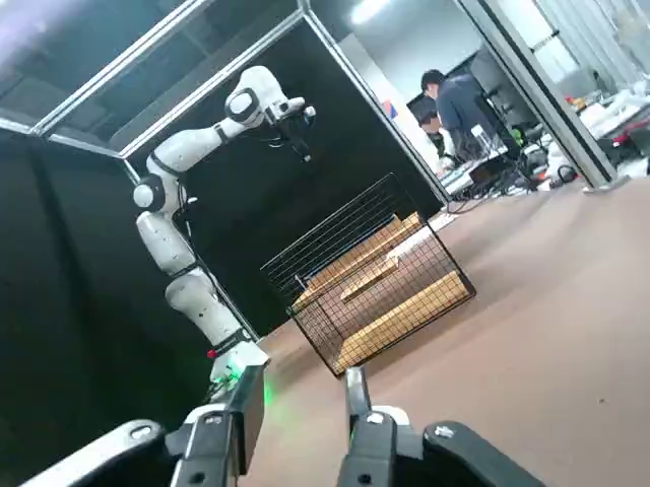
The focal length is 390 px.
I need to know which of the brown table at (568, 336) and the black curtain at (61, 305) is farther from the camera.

That would be the black curtain.

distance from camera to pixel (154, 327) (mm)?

Close to 1266 mm.

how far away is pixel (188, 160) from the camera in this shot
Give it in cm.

The depth is 116.3 cm.

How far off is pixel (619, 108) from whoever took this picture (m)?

0.858 m.

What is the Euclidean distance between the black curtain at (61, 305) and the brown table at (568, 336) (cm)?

Estimated: 113.6 cm.

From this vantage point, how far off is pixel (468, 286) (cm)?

Depth: 67.2 cm.

